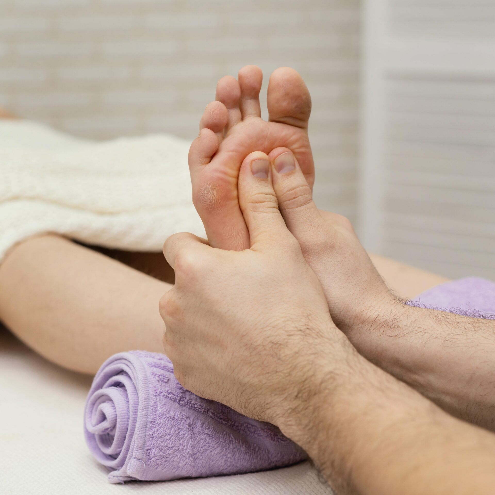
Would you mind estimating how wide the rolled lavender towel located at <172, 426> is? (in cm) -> approx. 9.7 centimeters
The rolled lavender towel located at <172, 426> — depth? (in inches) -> approx. 25.4 inches
